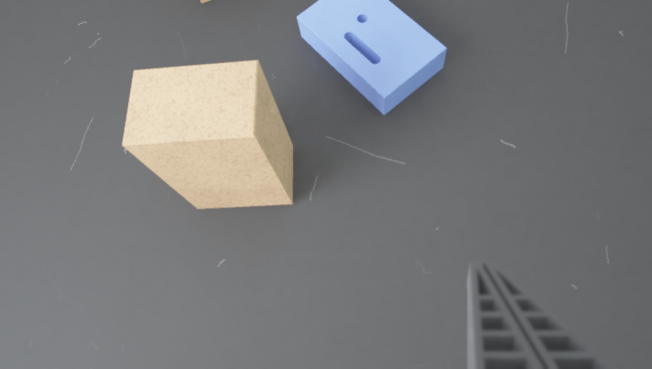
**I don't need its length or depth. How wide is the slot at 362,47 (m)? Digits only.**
0.008

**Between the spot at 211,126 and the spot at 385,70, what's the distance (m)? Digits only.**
0.150

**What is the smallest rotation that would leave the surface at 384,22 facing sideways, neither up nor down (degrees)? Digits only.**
90

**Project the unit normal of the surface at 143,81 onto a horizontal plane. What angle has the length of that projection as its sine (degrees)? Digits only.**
0

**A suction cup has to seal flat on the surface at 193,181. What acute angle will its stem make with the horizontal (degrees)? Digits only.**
0

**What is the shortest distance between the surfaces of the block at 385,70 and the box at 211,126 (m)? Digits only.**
0.067

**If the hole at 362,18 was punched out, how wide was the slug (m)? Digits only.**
0.008

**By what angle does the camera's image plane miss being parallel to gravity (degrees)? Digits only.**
68

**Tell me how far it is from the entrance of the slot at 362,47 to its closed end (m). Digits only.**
0.015

